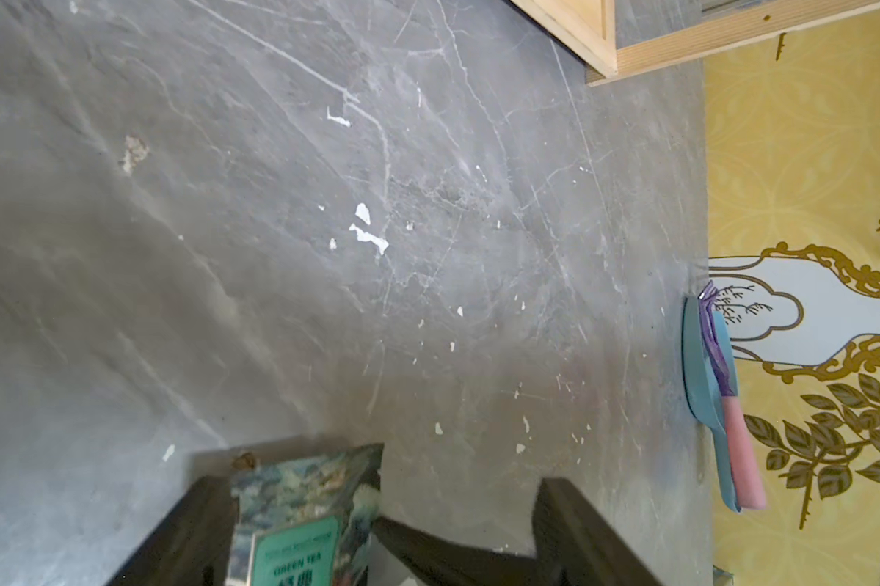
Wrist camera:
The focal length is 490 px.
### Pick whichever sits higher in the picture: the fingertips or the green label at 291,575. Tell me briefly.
In the picture, the fingertips appear higher than the green label at 291,575.

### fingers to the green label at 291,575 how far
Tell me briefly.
Measured at the fingertips, my distance to the green label at 291,575 is 110mm.

